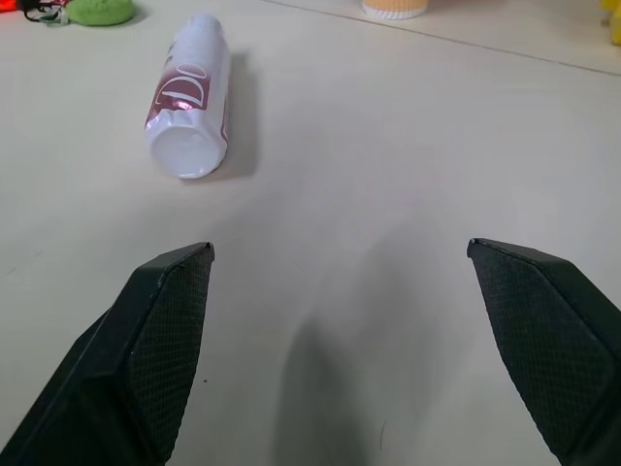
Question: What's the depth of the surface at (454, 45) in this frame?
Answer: 0.292 m

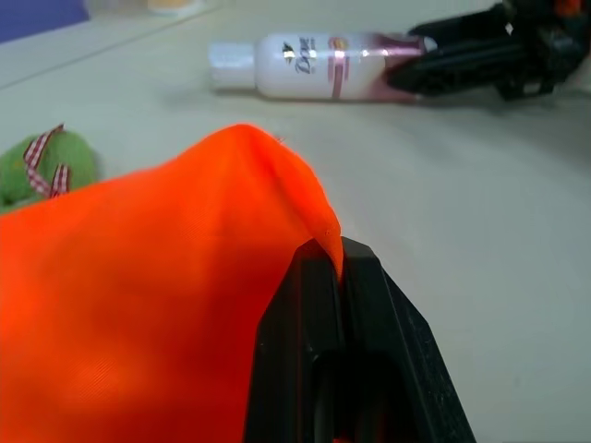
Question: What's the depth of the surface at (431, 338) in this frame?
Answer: 0.064 m

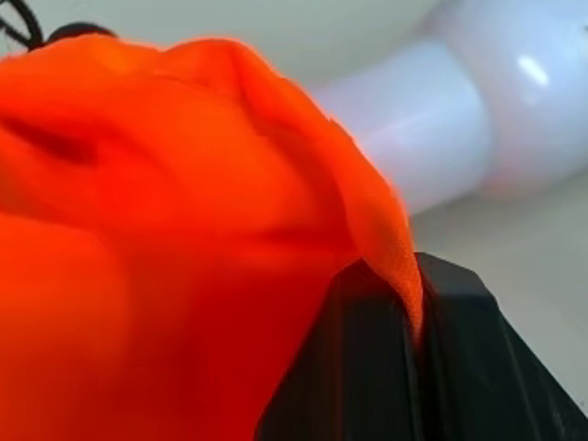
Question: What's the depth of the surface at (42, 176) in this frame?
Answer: 0.131 m

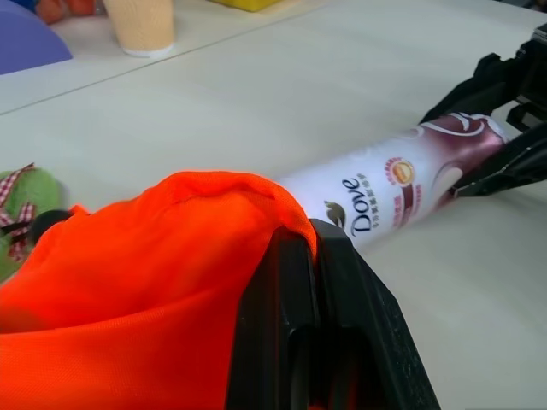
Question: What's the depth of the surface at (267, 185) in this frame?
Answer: 0.094 m

